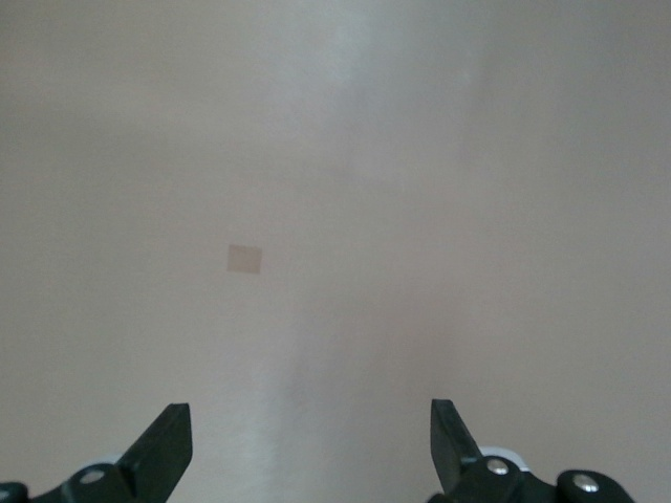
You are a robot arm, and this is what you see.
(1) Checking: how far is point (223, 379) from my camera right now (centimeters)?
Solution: 37.3 centimeters
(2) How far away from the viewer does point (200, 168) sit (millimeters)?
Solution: 354 millimeters
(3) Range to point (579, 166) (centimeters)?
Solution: 34.4 centimeters
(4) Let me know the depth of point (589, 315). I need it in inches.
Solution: 14.1 inches
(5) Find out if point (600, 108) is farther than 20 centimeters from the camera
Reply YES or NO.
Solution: YES
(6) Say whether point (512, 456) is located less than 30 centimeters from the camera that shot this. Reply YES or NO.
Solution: NO
